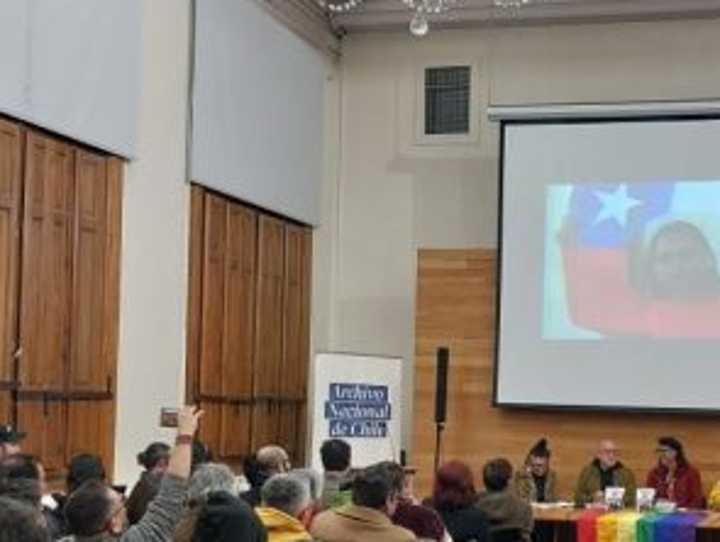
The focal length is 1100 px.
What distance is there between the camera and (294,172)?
10.7 m

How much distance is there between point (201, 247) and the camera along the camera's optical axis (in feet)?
30.1

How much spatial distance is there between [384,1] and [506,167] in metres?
2.20

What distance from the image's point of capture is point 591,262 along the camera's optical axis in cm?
976

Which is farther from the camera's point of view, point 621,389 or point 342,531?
point 621,389

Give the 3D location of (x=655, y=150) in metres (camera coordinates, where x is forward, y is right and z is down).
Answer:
(9.59, 2.61, -1.08)

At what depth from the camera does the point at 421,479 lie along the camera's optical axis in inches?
420

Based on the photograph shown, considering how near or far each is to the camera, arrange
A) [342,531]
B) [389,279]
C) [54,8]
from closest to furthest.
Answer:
1. [342,531]
2. [54,8]
3. [389,279]

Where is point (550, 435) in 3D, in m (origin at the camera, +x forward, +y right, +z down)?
(10.01, 1.76, 1.53)

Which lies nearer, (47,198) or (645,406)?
(47,198)

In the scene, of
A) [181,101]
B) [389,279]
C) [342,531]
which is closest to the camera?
[342,531]

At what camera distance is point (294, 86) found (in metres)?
10.7

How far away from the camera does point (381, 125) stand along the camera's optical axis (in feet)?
37.5

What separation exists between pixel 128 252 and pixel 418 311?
11.1 ft

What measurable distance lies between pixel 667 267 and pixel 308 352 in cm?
367

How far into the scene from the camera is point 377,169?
37.5ft

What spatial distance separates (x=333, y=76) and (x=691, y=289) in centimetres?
438

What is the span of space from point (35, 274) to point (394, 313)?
14.7ft

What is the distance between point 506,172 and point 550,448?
2.59 m

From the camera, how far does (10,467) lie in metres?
4.40

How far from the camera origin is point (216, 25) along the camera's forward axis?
30.8ft

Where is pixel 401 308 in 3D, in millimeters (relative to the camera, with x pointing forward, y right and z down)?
(11211, 429, 386)
